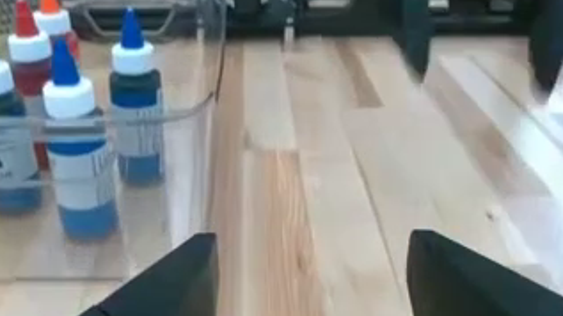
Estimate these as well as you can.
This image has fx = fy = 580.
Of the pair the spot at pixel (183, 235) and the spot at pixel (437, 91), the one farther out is the spot at pixel (437, 91).
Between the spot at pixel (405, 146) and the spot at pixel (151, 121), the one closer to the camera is the spot at pixel (151, 121).
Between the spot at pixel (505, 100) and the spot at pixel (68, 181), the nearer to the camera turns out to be the spot at pixel (68, 181).
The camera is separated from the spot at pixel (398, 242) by 371 millimeters.
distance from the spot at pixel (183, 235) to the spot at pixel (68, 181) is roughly 72 millimeters
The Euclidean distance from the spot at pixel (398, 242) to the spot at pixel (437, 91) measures 258 millimeters.
